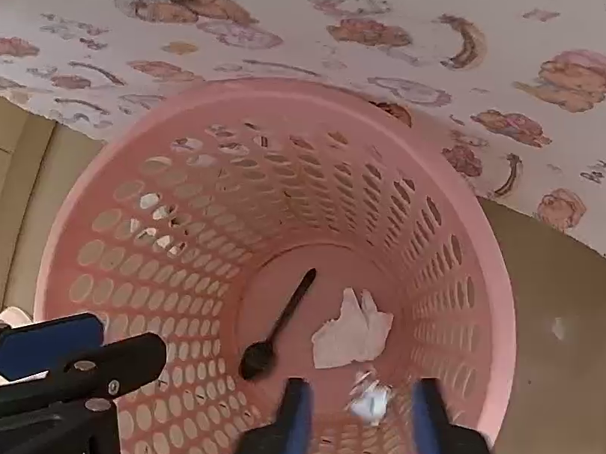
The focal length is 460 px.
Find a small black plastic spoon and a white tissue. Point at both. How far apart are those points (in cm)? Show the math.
Small black plastic spoon: pixel (257, 362), depth ≈ 40.0 cm
White tissue: pixel (356, 338), depth ≈ 39.6 cm
Gap in the image plane ≈ 9.2 cm
Depth gap = 40.0 - 39.6 = 0.4 cm
Straight-line distance = sqrt(gap in the image plane^2 + depth gap^2) = sqrt(9.2^2 + 0.4^2) = 9.2 cm
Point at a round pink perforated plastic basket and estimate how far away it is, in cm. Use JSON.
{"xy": [186, 237], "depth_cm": 30.5}
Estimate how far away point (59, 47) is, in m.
0.134
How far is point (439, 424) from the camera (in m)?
0.101
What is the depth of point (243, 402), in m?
0.377
